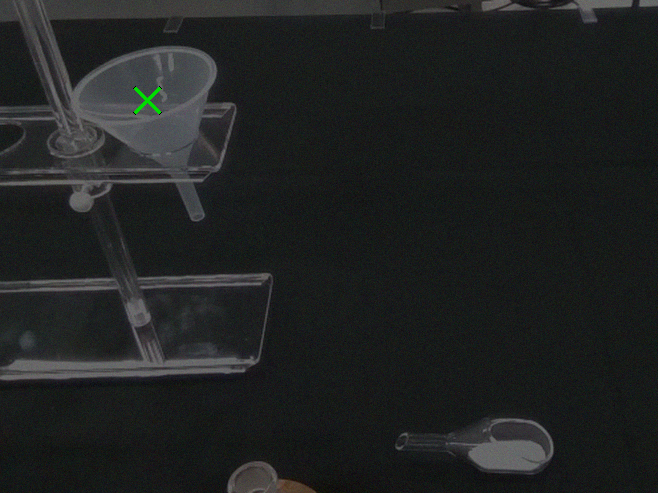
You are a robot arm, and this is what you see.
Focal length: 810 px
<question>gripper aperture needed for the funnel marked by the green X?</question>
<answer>3.0 inches</answer>
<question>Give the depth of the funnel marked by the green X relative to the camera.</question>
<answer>20.8 inches</answer>
